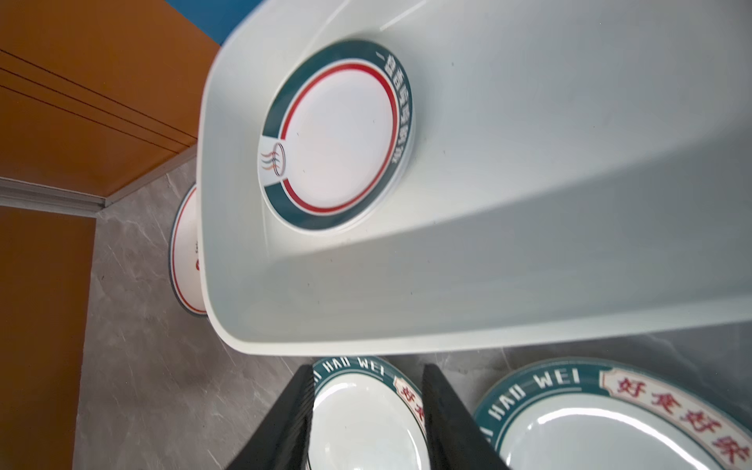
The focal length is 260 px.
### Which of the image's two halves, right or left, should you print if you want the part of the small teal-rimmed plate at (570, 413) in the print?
Right

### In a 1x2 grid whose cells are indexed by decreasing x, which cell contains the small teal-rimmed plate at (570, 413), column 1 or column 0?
Column 0

